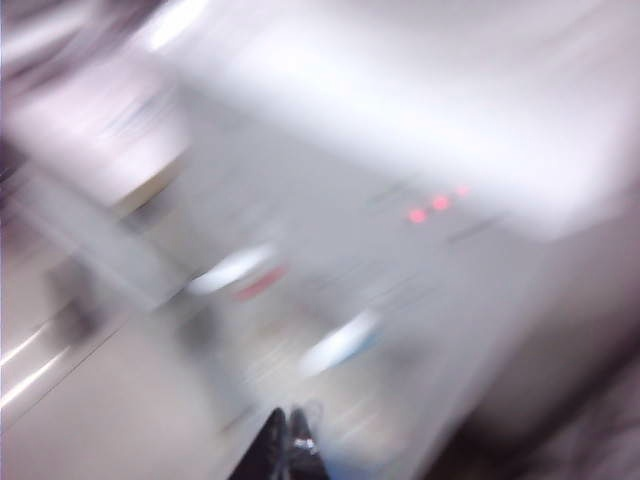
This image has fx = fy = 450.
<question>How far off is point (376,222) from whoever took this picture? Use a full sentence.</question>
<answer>The camera sees point (376,222) at a depth of 26.3 centimetres.</answer>
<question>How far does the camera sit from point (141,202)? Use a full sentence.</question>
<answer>The z-distance from the camera to point (141,202) is 50.5 centimetres.</answer>
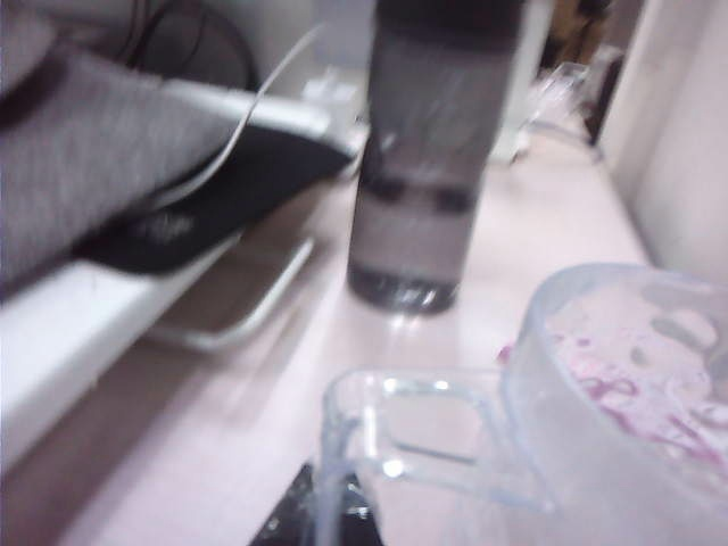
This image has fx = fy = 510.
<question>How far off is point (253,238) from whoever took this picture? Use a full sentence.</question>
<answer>The camera sees point (253,238) at a depth of 35.2 centimetres.</answer>
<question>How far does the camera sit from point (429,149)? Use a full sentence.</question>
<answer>The z-distance from the camera to point (429,149) is 25.4 centimetres.</answer>
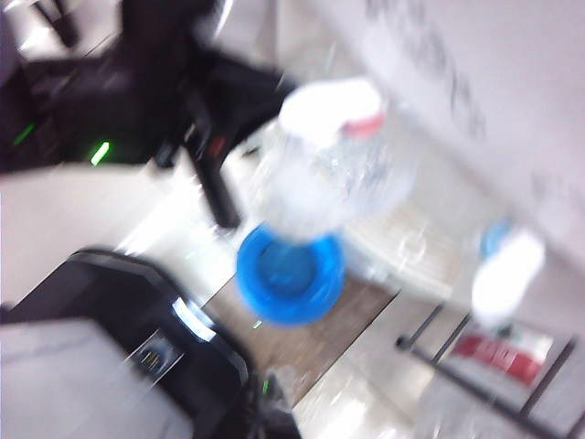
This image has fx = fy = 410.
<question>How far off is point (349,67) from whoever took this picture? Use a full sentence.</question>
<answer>The camera sees point (349,67) at a depth of 20.6 centimetres.</answer>
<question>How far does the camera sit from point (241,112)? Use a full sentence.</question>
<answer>The z-distance from the camera to point (241,112) is 23.5 centimetres.</answer>
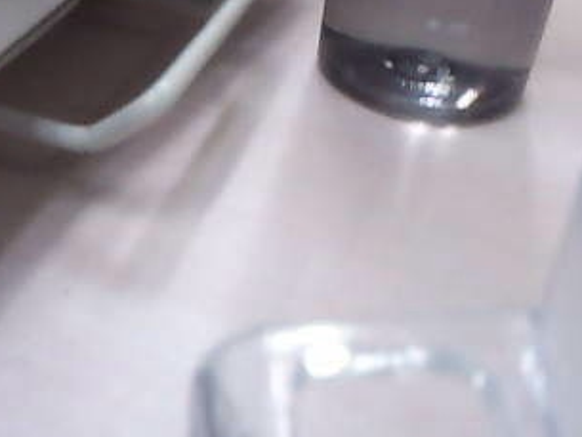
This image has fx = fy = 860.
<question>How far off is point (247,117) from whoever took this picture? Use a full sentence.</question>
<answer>The camera sees point (247,117) at a depth of 26.0 centimetres.</answer>
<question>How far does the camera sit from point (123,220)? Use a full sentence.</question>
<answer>The z-distance from the camera to point (123,220) is 21.5 centimetres.</answer>
